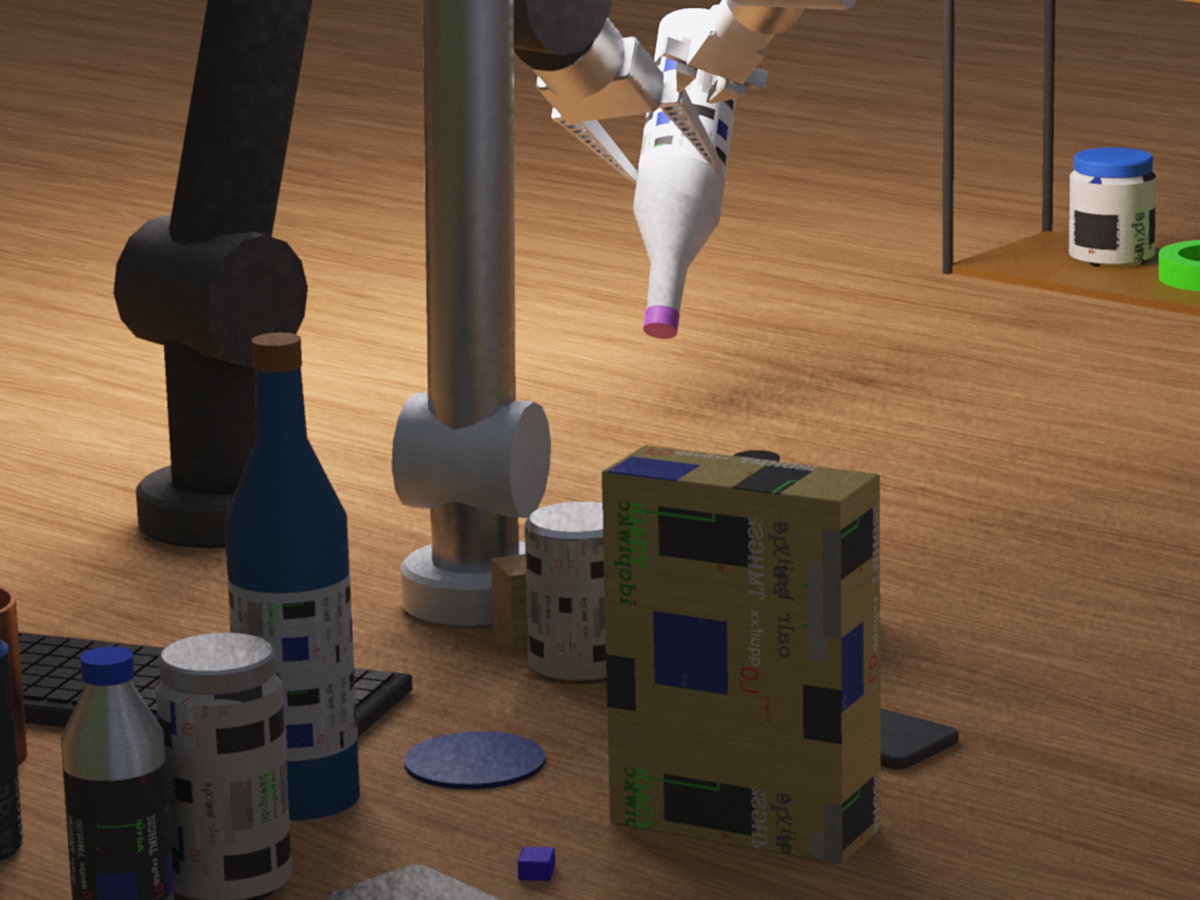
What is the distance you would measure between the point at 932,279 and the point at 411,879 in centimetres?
150.3

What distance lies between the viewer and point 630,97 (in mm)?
3036

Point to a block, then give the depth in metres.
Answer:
(536, 863), 2.179 metres

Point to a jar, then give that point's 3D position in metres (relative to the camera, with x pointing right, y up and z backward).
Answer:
[225, 766], at (-0.218, -0.184, -2.128)

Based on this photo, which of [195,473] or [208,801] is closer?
[208,801]

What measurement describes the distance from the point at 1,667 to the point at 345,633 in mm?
214

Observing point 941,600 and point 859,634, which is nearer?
point 859,634

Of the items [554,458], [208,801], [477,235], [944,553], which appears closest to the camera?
[208,801]

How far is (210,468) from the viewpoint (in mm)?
2810

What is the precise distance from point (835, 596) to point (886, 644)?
0.42 meters

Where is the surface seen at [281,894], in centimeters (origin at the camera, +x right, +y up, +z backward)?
(-18.9, -26.4, -217.3)

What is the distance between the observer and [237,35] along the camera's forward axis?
275.6 cm

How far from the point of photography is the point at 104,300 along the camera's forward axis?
11.627 ft

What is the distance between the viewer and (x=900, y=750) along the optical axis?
234.7 cm

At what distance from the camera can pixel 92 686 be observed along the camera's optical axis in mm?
2098

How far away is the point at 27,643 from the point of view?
255.6 cm

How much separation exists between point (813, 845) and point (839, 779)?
0.160ft

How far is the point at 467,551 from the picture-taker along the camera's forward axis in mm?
2617

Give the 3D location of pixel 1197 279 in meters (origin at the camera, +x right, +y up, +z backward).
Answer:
(0.563, 0.161, -3.441)
